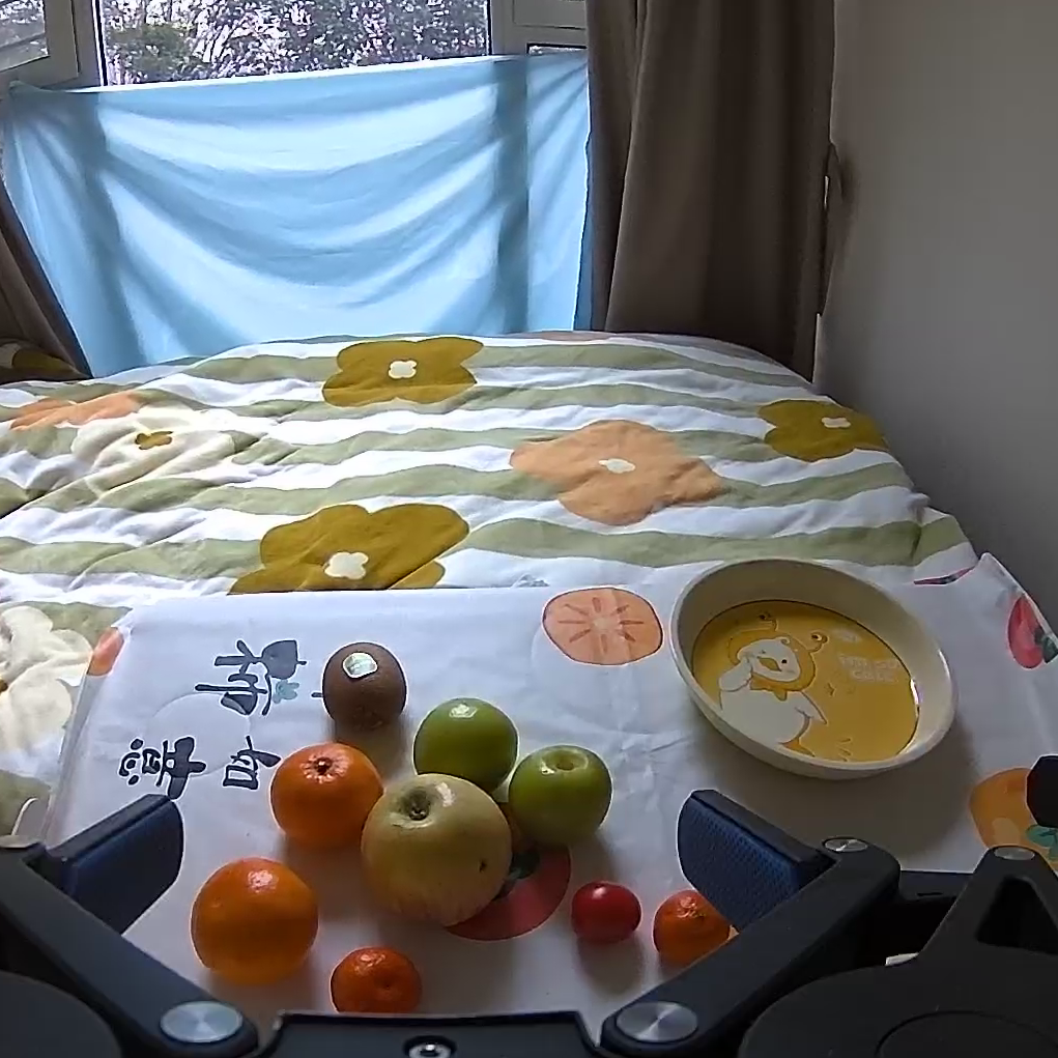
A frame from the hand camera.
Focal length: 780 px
(1) Which arrow key, left or right, moves a cursor on this image from the kiwi toward the tomato near [606, 914]? Answer in JSON.
Solution: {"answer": "right"}
(2) To push the kiwi away from the tomato near [606, 914], which side of the kiwi does my hand go on, left or right, from the camera's view? Answer in JSON.
Solution: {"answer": "right"}
